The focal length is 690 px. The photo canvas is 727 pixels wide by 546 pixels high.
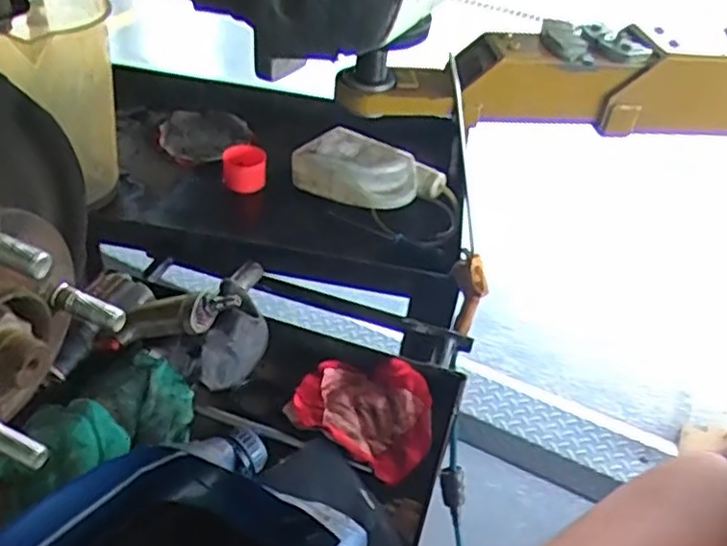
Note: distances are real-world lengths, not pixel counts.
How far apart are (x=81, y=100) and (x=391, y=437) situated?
1.910 feet

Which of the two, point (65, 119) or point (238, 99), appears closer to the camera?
point (65, 119)

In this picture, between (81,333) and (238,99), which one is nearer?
(81,333)

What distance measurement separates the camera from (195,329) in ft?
2.369

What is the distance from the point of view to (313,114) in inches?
46.10

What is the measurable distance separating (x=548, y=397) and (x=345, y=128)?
1026mm

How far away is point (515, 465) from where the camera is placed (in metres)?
1.650

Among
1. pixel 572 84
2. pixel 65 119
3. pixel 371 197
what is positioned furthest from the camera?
pixel 371 197

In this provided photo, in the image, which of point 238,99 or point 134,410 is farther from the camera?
point 238,99

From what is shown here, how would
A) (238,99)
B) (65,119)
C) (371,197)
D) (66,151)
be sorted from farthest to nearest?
(238,99), (371,197), (65,119), (66,151)

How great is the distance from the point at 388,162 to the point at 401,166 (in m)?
0.021

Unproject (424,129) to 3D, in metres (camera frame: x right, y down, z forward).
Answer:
(0.084, -0.198, 0.953)

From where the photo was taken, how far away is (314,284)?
94.3cm

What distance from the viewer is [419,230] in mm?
1013

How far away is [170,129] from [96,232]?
0.334 m

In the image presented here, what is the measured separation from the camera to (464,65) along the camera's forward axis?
2.524ft

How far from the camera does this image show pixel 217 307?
2.392ft

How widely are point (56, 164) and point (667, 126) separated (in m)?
0.676

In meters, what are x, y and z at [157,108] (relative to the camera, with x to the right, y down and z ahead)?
(-0.380, -0.304, 1.276)

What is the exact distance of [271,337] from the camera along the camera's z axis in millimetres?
809

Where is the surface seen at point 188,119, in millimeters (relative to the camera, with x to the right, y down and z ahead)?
(-304, -267, 1204)

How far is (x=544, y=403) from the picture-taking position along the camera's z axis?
1.785 meters

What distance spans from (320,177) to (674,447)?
1.201m
